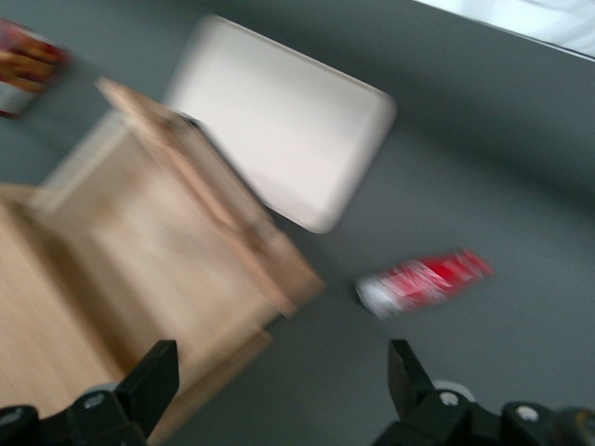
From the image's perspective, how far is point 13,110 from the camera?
31.10 inches

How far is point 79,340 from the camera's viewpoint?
0.343m

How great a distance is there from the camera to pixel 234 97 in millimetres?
666

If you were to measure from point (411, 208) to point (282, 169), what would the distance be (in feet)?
0.775

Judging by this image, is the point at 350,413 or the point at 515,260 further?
the point at 350,413

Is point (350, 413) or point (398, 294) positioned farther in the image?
point (350, 413)

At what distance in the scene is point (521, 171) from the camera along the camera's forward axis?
1.831 ft

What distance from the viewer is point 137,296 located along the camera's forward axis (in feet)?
1.301

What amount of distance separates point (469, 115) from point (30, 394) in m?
0.676

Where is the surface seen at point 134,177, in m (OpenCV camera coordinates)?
(-0.185, -0.052, 0.394)

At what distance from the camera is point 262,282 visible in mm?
317

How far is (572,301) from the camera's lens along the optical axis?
1.798ft

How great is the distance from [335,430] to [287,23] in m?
0.741

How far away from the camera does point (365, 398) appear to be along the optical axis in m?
0.631

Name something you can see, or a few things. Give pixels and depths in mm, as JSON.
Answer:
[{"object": "drawer", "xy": [158, 242], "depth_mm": 391}]

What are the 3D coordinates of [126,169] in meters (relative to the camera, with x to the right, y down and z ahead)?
(-0.194, -0.060, 0.396)

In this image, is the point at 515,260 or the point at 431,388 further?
the point at 515,260

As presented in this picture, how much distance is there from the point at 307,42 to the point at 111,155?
405mm
